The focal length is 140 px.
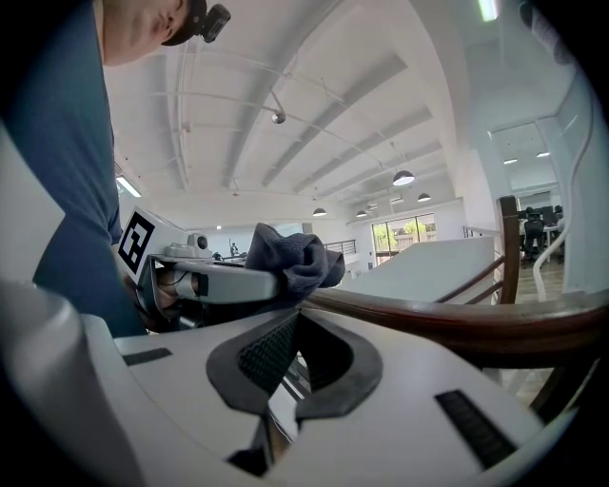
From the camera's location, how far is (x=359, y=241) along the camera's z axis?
21.965 ft

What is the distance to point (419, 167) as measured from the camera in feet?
13.399

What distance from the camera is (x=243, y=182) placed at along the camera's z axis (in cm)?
482.4

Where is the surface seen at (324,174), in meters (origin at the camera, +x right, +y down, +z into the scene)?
(0.674, -2.296, 4.679)

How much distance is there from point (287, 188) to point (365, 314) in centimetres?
595.8

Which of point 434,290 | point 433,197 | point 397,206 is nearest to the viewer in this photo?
point 434,290

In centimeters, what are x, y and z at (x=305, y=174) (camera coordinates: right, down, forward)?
(5.4, -244.0, 499.4)

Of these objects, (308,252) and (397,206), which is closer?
(308,252)

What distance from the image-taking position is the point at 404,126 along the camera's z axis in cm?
247.1

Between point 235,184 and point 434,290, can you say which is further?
point 235,184

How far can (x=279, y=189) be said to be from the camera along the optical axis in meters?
5.552

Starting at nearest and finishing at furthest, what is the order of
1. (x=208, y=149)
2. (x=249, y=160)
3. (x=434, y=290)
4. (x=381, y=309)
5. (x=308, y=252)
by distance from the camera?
1. (x=308, y=252)
2. (x=381, y=309)
3. (x=434, y=290)
4. (x=208, y=149)
5. (x=249, y=160)

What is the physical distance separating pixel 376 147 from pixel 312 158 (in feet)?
6.171

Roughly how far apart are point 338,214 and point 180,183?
255.91 inches

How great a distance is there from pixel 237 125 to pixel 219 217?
125.01 inches

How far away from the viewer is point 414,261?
134.1cm

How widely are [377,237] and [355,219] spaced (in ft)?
4.491

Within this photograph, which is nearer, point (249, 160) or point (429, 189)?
point (249, 160)

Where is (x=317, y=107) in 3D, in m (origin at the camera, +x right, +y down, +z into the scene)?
(0.257, -2.657, 2.257)

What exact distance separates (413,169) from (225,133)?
604.0 centimetres

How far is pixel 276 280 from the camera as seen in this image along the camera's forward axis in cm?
12.9

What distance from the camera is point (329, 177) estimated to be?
4995 mm

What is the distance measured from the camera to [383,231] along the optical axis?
6299 mm
